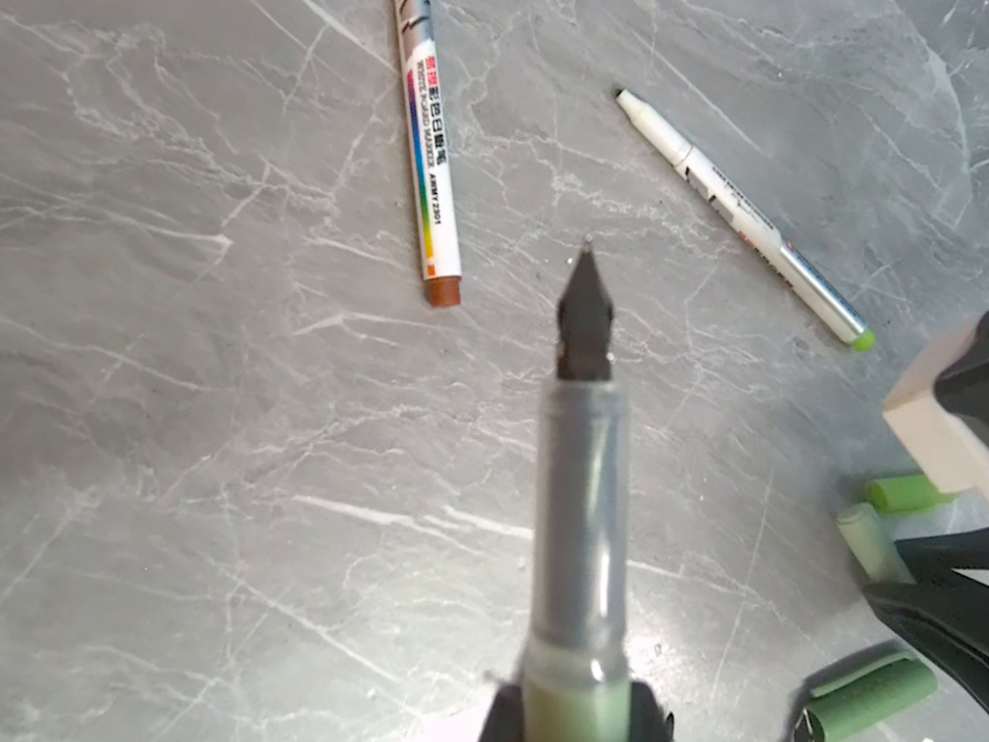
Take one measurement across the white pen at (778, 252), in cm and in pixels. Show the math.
Real size ≈ 13.1 cm
Endpoints: (619, 89), (871, 348)
Size in pixels = sqrt((871 - 619)^2 + (348 - 89)^2) = 361 px
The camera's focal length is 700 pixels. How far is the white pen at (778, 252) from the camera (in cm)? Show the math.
Distance from the camera = focal length * real size / size in pixels = 700 * 13.1 / 361 = 25.4 cm
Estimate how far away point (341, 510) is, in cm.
19.1
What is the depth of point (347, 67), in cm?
20.1
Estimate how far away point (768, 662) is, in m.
0.24
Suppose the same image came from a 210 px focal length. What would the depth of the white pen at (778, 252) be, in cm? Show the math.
Distance from the camera = focal length * real size / size in pixels = 210 * 13.1 / 361 = 7.6 cm
